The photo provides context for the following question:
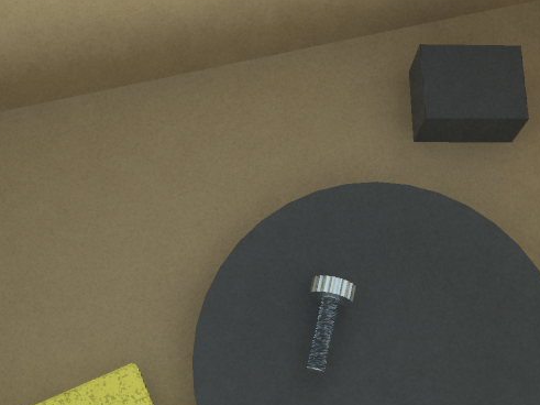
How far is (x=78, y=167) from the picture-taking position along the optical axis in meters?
0.634

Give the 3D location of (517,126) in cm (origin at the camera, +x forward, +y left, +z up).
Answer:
(62.5, -16.8, 5.2)

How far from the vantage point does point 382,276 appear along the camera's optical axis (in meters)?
0.613

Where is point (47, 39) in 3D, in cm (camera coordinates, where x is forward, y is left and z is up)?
(57.4, 13.8, 10.1)

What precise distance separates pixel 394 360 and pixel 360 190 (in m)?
0.113

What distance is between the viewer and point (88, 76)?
0.630m

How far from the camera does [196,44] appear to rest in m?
0.627

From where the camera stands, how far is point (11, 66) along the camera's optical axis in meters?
0.593

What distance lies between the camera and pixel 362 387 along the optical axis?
58.7cm

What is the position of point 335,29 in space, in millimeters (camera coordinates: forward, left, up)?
(656, -47, 123)

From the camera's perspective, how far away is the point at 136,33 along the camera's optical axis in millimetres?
594

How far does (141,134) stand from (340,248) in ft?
0.525

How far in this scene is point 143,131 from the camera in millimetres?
645

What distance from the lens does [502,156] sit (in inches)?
25.57
